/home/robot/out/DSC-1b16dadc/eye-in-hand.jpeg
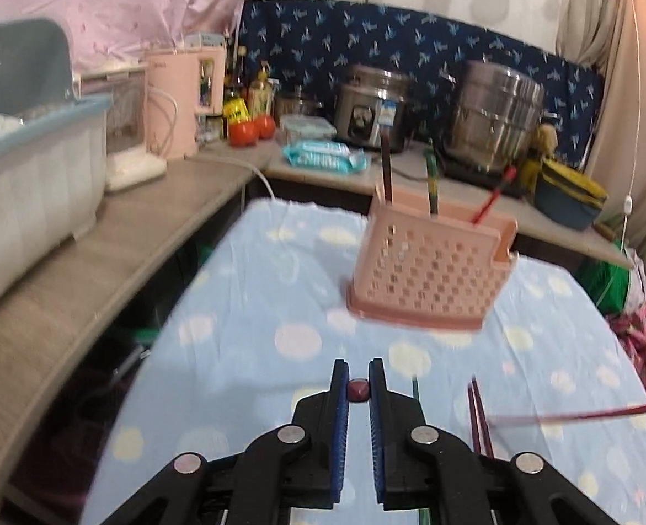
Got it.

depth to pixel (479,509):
4 cm
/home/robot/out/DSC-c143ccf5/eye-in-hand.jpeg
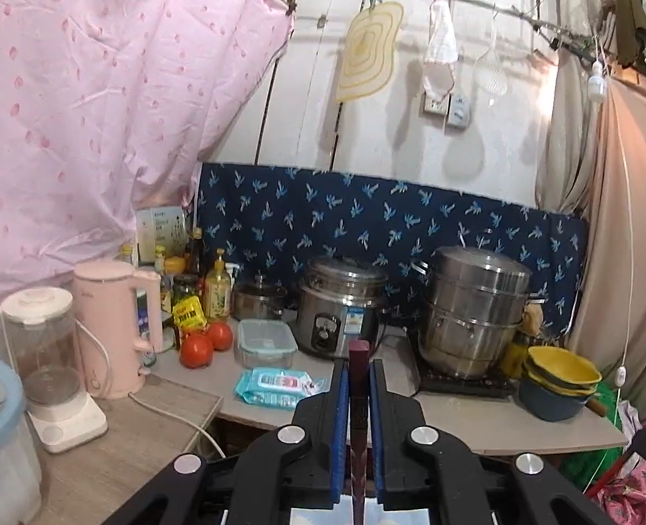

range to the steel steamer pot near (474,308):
77 cm
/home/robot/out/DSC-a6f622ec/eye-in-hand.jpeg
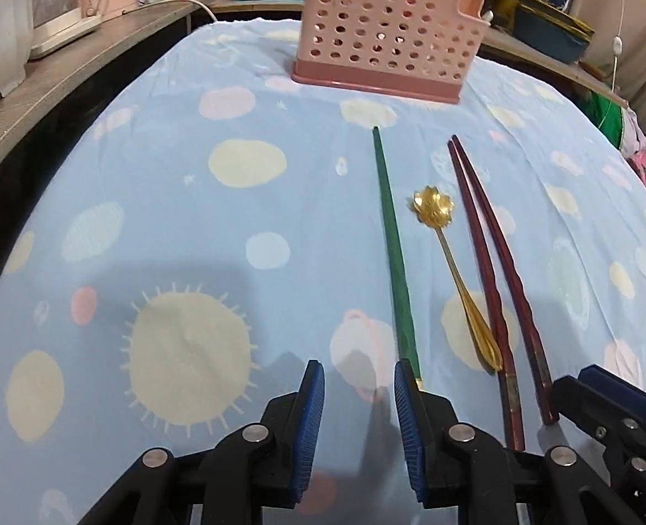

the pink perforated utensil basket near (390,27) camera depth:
26 cm
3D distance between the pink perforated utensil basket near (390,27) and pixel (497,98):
19 cm
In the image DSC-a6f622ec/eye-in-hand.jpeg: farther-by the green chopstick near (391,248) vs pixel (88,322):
4 cm
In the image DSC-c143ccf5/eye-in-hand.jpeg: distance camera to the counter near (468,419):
70 cm
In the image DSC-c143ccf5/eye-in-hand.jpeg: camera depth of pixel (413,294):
116 cm
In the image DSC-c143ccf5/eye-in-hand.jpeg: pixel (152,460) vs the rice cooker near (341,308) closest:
pixel (152,460)
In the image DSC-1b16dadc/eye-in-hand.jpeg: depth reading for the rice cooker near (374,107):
91 cm
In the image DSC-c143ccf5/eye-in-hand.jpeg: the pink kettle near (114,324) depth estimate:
53 cm
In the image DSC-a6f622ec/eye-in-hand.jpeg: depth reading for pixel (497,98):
36 cm
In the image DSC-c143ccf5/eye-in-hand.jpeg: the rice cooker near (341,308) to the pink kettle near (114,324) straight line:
56 cm
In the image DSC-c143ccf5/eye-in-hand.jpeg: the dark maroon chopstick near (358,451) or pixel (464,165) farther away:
pixel (464,165)
